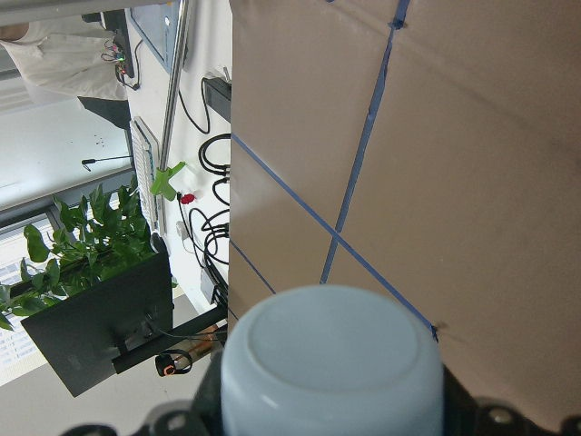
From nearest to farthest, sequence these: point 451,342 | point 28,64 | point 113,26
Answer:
point 451,342 → point 113,26 → point 28,64

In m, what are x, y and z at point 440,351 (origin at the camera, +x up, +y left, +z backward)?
(-0.140, -0.156, -0.443)

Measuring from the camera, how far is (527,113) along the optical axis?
0.282m

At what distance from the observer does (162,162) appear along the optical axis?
932 millimetres

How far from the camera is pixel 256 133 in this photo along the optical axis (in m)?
0.573

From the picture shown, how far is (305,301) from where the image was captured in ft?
0.430

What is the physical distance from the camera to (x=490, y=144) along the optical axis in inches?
12.28

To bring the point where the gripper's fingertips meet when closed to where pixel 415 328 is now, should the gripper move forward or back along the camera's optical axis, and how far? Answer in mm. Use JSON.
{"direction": "back", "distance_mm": 38}

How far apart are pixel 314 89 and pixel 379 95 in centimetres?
9.0

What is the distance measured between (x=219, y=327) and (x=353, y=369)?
116.1 centimetres

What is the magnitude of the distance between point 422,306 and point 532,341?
111 mm

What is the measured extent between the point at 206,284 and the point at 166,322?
0.487 ft

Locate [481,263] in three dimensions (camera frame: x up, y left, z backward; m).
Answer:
(-0.039, -0.161, -0.359)

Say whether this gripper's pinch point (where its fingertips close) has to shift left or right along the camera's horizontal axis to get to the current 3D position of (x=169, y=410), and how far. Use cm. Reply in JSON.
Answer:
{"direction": "left", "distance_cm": 4.4}

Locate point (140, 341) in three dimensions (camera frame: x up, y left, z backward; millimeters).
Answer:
(-334, 413, -1145)

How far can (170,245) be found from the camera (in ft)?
4.890

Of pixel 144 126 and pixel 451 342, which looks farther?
pixel 144 126

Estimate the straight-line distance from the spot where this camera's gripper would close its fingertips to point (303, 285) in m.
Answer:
0.478

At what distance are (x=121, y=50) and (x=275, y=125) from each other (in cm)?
74.6

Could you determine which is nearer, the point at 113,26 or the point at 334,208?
the point at 334,208

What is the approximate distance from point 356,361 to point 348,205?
14.62 inches

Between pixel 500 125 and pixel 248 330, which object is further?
pixel 500 125

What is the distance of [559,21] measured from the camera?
247 millimetres

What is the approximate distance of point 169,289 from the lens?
106.7 centimetres

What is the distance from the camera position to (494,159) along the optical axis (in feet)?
1.030

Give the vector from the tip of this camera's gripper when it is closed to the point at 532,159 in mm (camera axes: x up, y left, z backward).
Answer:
(98, -154, -131)

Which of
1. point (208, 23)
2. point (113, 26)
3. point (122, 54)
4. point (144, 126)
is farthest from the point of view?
point (144, 126)
